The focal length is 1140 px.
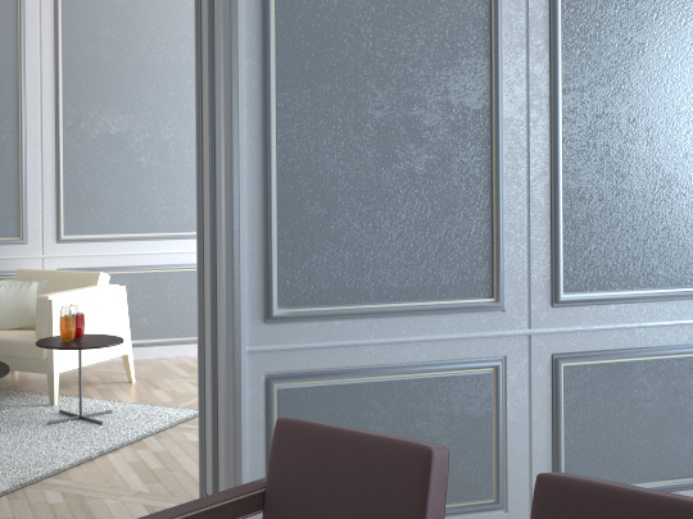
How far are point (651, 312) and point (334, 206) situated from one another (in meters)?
1.22

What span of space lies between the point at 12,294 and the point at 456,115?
3361 millimetres

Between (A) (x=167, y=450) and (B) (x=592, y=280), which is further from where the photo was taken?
(A) (x=167, y=450)

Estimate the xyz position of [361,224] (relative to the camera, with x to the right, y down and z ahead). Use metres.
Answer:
(0.05, -0.11, 3.58)

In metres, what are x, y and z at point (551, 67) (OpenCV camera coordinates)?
(0.68, -0.64, 3.79)

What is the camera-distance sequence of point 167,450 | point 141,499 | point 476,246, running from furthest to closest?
point 167,450 → point 141,499 → point 476,246

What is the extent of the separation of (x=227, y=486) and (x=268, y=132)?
1.08 metres

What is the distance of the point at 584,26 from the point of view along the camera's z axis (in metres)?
3.83

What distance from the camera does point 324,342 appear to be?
11.7ft

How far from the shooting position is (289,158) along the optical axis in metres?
3.48

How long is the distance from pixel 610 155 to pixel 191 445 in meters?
2.22

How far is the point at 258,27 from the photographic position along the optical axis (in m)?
3.40

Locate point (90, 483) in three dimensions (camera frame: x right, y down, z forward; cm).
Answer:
(-98, 86, 438)

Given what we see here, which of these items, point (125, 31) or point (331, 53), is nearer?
point (331, 53)

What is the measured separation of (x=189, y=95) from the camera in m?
7.03

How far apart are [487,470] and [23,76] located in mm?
4092

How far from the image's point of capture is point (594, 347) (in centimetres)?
394

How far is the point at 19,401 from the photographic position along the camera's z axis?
5.77 m

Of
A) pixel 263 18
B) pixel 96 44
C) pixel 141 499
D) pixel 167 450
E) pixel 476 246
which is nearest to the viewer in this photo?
pixel 263 18

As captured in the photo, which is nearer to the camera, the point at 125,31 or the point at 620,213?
the point at 620,213

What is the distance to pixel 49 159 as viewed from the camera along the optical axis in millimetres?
6736

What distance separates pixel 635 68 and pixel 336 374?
1.47 m

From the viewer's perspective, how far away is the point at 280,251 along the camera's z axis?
3488 mm
